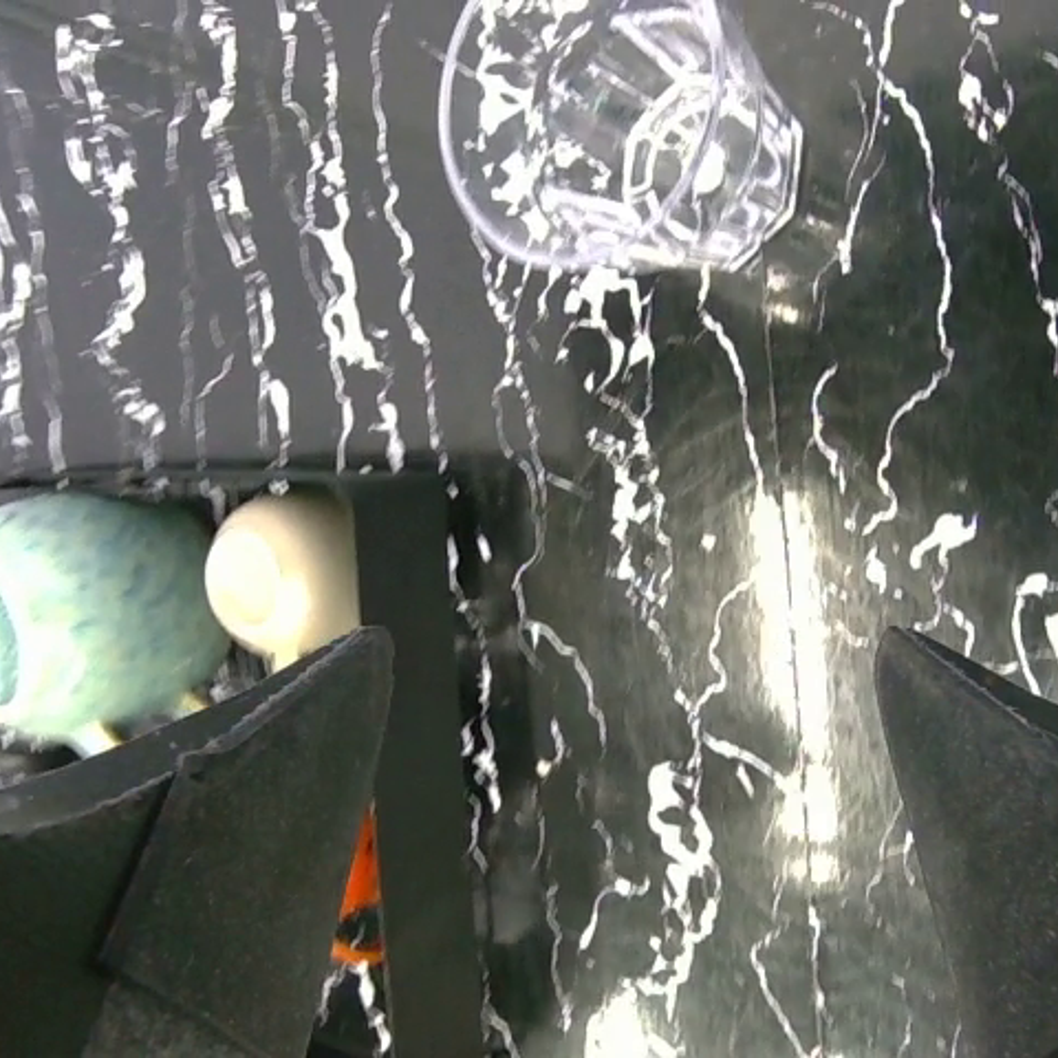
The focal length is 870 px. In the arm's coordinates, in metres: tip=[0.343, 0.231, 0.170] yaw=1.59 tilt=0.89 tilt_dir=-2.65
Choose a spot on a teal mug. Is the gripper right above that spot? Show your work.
Teal mug: pixel (76, 629)
Spot straight below the gripper: (874, 552)
Error right in the image ~ -0.282 m
Error up in the image ~ -0.033 m
Image right, in the arm's axes = (cos(yaw), sin(yaw)) = (cos(1.59), sin(1.59)) = (-0.019, 1.000)
Image up, in the arm's axes = (-sin(yaw), cos(yaw)) = (-1.000, -0.019)
Move = error right * image right + error up * image up = -0.282 * (-0.019, 1.000) + (-0.033) * (-1.000, -0.019) = (0.038, -0.281) m
Goal = tip + move = (0.343, 0.231) + (0.038, -0.281) = (0.381, -0.050) m
Length of the move = sqrt(0.038**2 + (-0.281)**2) = 0.284 m
Lined up (within 0.02 m)? 0.284 >= 0.02, so no
